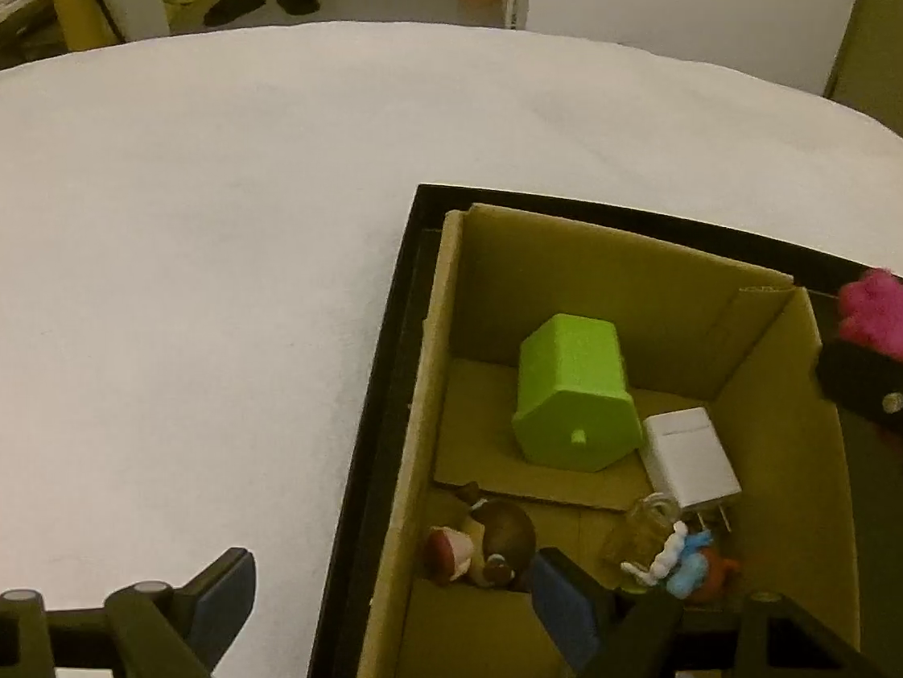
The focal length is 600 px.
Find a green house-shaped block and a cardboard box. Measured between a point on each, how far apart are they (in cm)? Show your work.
Green house-shaped block: pixel (573, 419), depth ≈ 22.1 cm
Cardboard box: pixel (721, 335), depth ≈ 22.9 cm
Difference in the image plane ≈ 8.1 cm
Depth difference = 22.9 - 22.1 = 0.8 cm
Total distance = √(difference in the image plane² + depth difference²) = √(8.1² + 0.8²) = 8.1 cm
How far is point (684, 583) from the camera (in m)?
0.202
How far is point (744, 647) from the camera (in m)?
0.072
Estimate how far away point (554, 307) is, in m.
0.238
